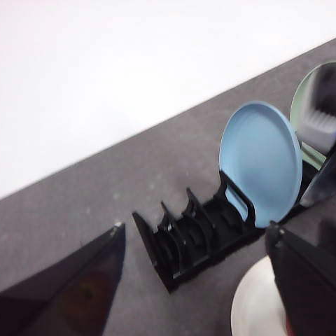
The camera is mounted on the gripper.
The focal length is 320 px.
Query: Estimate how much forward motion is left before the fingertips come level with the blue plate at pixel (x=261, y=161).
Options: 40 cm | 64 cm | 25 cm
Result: 40 cm
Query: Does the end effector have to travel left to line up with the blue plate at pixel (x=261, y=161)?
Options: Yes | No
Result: No
